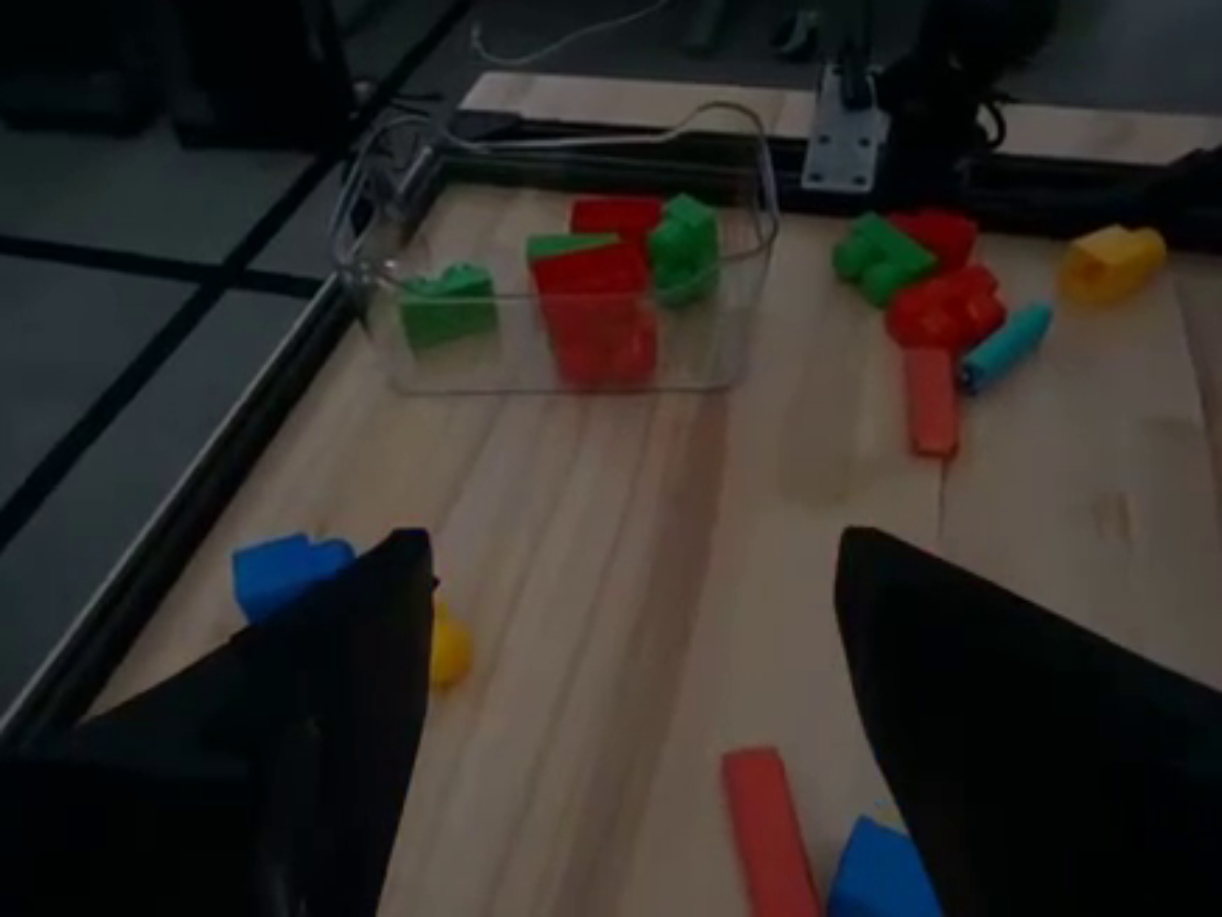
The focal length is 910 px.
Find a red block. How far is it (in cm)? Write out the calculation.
Position in the image: (943, 315)
Edges: (889, 335), (995, 299)
Apparent size = √((995 - 889)² + (335 - 299)²) = 112 px
Actual size ≈ 6.5 cm
Distance from the camera = focal length × actual size / apparent size = 910 × 6.5 / 112 = 52.8 cm
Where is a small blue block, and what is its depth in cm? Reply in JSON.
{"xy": [276, 567], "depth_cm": 45.2}
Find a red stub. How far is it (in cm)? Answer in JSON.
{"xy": [931, 388], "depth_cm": 52.0}
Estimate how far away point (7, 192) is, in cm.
251.9
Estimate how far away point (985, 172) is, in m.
0.657
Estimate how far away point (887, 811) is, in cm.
37.7
